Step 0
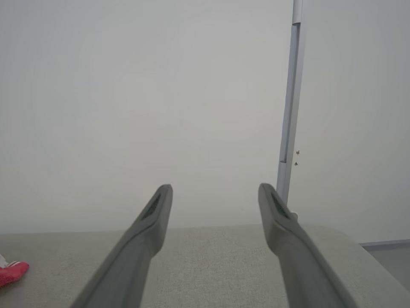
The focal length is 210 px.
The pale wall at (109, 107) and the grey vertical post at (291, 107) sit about 50 cm from each other.
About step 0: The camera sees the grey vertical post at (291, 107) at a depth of 62 cm.
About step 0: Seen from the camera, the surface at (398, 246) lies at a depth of 80 cm.
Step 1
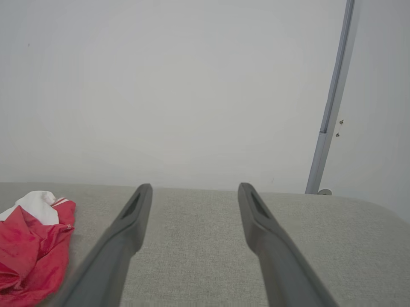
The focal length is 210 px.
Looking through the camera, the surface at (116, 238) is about 7 cm away.
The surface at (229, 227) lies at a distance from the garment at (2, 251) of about 29 cm.
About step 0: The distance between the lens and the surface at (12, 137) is 56 cm.
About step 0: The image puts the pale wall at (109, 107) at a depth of 56 cm.
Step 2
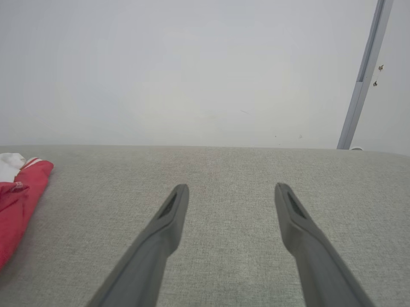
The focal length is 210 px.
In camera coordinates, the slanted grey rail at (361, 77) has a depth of 49 cm.
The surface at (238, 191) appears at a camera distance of 26 cm.
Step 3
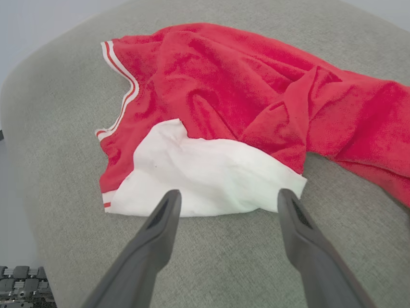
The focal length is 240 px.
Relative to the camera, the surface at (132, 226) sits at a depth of 21 cm.
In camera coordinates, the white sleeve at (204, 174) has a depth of 18 cm.
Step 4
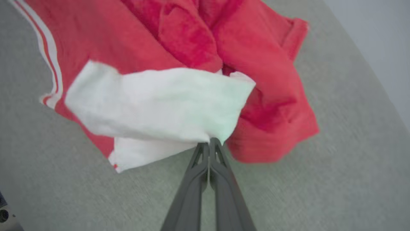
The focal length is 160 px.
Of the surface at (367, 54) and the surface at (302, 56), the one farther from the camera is the surface at (367, 54).
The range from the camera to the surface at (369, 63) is 22 cm.
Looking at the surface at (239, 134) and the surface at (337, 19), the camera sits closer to the surface at (239, 134).
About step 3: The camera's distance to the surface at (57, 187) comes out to 26 cm.
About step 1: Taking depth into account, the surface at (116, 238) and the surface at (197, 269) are 23 cm apart.
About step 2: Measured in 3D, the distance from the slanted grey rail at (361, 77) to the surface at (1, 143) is 99 cm.
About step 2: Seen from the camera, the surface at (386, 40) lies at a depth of 46 cm.
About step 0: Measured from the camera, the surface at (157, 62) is 55 cm away.
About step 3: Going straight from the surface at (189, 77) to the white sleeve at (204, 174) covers 10 cm.
